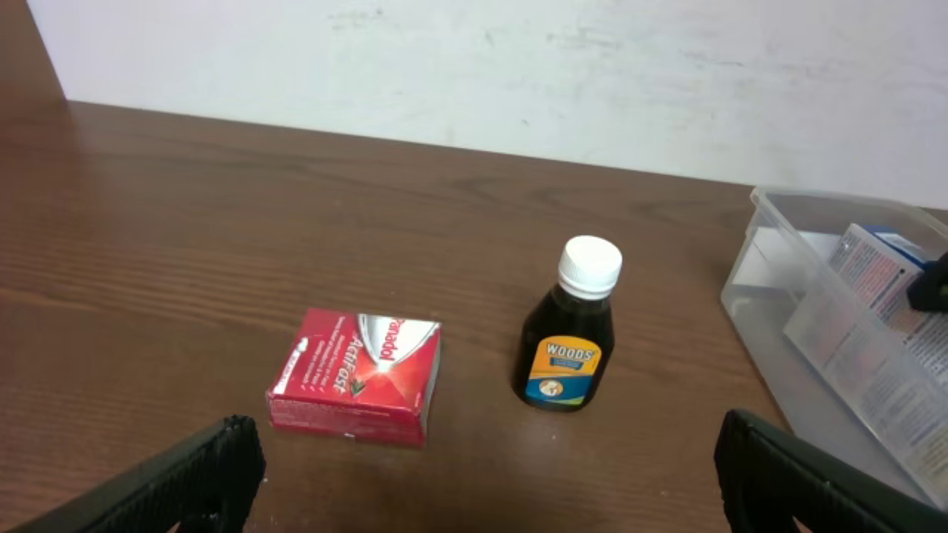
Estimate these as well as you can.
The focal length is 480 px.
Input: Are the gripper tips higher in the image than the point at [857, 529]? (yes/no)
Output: Yes.
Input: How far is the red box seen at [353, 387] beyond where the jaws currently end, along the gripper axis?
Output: Looks like 13.4 cm.
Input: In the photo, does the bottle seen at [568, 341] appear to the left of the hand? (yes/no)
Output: no
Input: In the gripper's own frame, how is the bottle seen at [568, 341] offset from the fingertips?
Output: Move the gripper 5.0 cm right, 7.9 cm down and 14.8 cm forward.
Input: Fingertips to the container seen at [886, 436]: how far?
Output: Around 25.5 cm, I'd say.
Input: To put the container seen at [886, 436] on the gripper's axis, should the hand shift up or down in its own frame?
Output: Move down.
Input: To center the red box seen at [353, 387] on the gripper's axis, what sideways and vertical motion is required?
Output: Shift 6.7 cm left and 10.0 cm down.
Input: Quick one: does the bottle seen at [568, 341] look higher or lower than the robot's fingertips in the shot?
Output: In the shot, the bottle seen at [568, 341] appears higher than the robot's fingertips.
